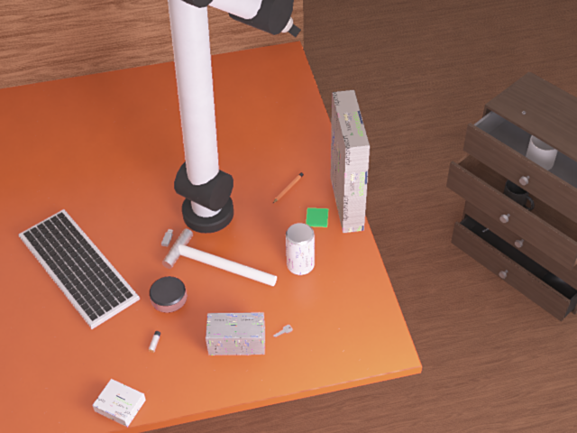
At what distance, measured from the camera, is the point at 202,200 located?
2.012 m

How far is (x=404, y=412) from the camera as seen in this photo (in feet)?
8.783

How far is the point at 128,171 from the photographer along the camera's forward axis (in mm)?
2247

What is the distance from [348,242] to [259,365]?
406 mm

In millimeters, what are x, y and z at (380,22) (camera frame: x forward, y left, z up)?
(4014, -439, 932)

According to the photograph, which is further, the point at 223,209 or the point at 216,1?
the point at 223,209

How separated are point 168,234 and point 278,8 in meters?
0.638

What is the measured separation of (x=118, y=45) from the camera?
8.076 ft

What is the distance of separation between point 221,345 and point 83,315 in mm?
344

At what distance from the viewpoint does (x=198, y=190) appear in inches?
78.94

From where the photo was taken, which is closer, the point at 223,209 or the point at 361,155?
the point at 361,155

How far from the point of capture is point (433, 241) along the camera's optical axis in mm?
3130

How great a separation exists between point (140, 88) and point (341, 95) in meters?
0.749

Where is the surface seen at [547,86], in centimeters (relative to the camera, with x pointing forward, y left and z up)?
(271.6, -84.1, 42.3)

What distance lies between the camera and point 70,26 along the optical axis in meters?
2.379

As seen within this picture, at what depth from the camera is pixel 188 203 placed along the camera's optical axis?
212.0cm

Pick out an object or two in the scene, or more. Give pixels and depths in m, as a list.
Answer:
- can (299, 248): 1.926 m
- hammer (212, 260): 2.014 m

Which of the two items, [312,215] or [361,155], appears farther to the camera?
[312,215]
